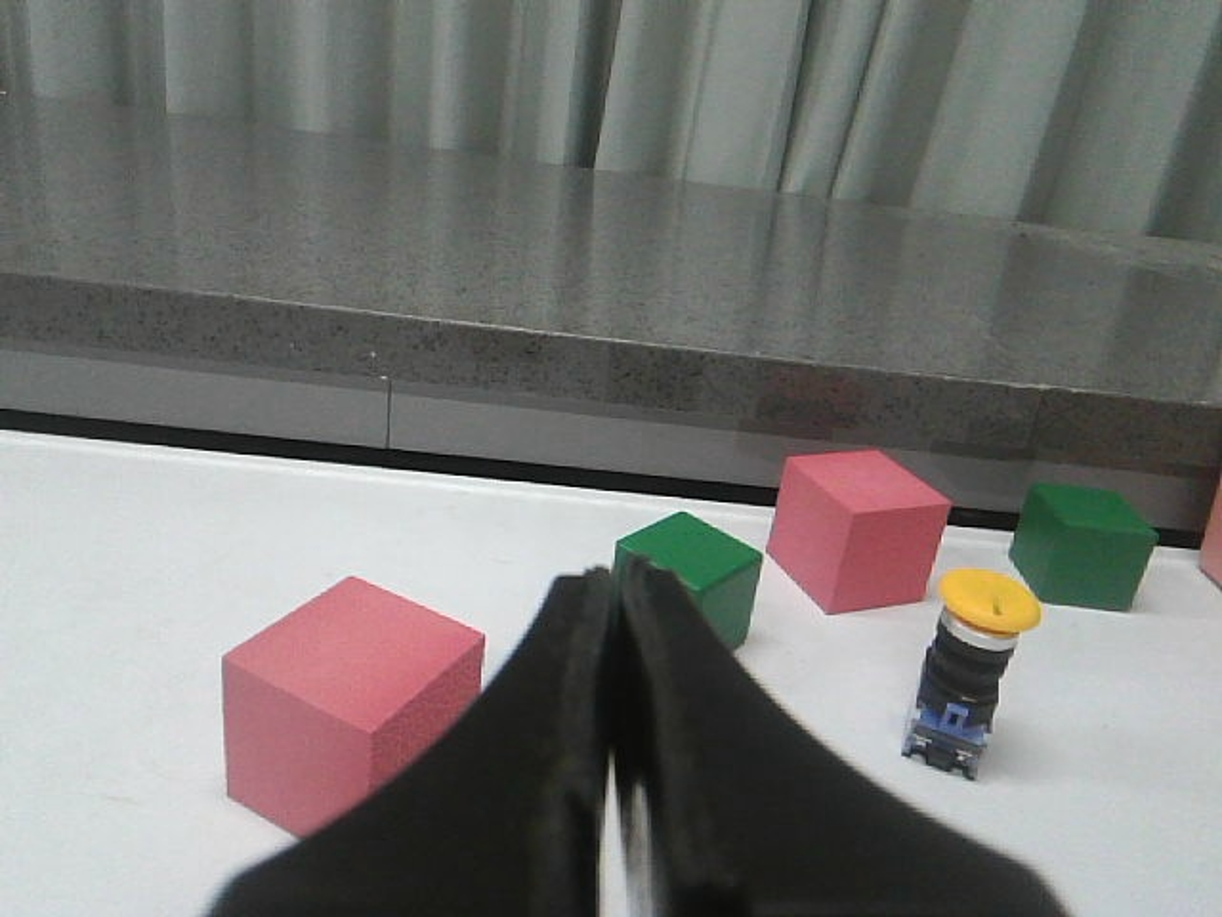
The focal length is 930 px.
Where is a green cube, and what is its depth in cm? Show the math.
Position in the image: (711, 562)
Edges: (637, 533), (752, 604)
Apparent size = sqrt((752 - 637)^2 + (604 - 533)^2) = 135 px
Actual size ≈ 6.1 cm
Distance from the camera = focal length * actual size / apparent size = 930 * 6.1 / 135 = 42.0 cm
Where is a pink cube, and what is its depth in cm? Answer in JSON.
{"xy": [350, 686], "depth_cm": 29.8}
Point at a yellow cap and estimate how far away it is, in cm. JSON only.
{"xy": [986, 600], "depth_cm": 35.9}
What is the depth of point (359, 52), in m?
1.104
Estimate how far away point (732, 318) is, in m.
0.597
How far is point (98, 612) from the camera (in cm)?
41.0
